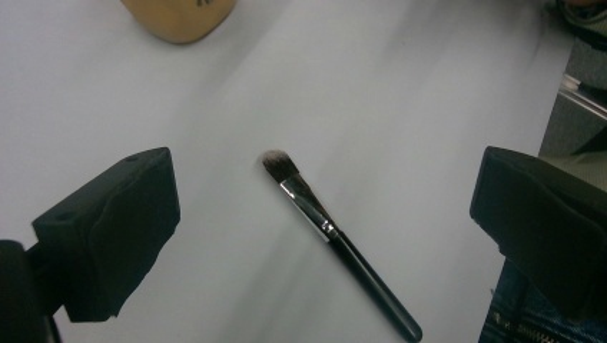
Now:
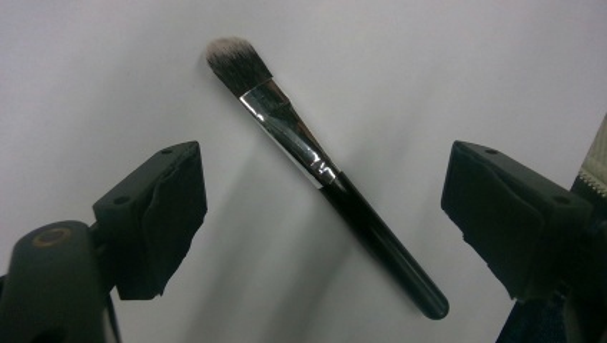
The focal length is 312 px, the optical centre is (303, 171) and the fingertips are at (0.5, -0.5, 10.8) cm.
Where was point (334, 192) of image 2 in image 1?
[337, 244]
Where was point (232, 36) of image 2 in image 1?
[277, 149]
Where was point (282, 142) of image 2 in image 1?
[305, 210]
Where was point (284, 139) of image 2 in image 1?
[306, 209]
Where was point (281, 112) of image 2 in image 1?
[304, 193]
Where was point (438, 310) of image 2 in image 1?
[414, 336]
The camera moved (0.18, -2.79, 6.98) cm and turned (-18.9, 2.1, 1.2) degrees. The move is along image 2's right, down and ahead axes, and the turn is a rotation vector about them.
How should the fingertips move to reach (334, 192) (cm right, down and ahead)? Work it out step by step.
In image 1: (337, 244)
Lens distortion: small
With the camera's turn undone = (337, 244) rotated by (18.9, -2.1, -1.2) degrees = (325, 139)
Shift in y = 139 - 192 = -53 px
Pixels from centre = 139 - 171 = -32 px
Depth = (focal length * move down - pixels from centre * move ahead) / shift = (312 * (-2.79) - (-32) * 6.98) / (-53) = (-870.48 - (-223.36)) / (-53) = -647.12 / (-53) = 12.2 cm
Right of the camera = (x - centre x) * depth / focal length = (334 - 303) * 12.2 / 312 = 1.2 cm
Down from the camera = (y - centre y) * depth / focal length = (192 - 171) * 12.2 / 312 = 0.8 cm
From the fingertips = (right, down, depth) - fingertips = (1.2, 0.8, 12.2) - (0.5, -0.5, 10.8) = (0.7, 1.3, 1.4) cm
Between the fingers? maybe
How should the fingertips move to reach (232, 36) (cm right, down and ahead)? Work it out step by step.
In image 1: (277, 149)
Lens distortion: small
With the camera's turn undone = (277, 149) rotated by (18.9, -2.1, -1.2) degrees = (261, 39)
Shift in x = 261 - 232 = 29 px
Pixels from centre = 261 - 303 = -42 px
Depth = (focal length * move right - pixels from centre * move ahead) / shift = (312 * 0.18 - (-42) * 6.98) / 29 = (56.16 - (-293.16)) / 29 = 349.32 / 29 = 12.0 cm
Right of the camera = (x - centre x) * depth / focal length = (232 - 303) * 12.0 / 312 = -2.7 cm
Down from the camera = (y - centre y) * depth / focal length = (36 - 171) * 12.0 / 312 = -5.2 cm
From the fingertips = (right, down, depth) - fingertips = (-2.7, -5.2, 12.0) - (0.5, -0.5, 10.8) = (-3.2, -4.7, 1.2) cm
Between the fingers? no
